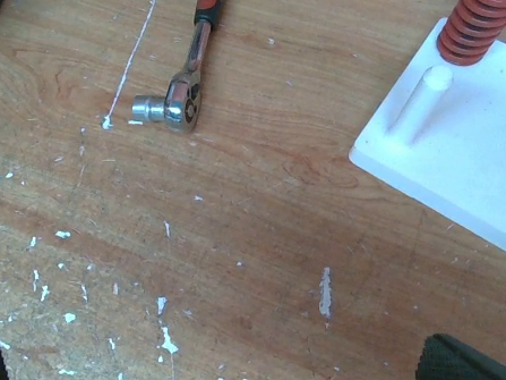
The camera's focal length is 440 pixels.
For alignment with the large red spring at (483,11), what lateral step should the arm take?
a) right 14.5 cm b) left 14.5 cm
a) right 14.5 cm
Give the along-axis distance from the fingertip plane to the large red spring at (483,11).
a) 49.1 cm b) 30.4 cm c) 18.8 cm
c) 18.8 cm
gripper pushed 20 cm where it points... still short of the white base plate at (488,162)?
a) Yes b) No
b) No
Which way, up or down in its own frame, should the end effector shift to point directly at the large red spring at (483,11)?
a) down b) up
b) up
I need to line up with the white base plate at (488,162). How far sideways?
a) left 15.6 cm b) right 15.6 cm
b) right 15.6 cm
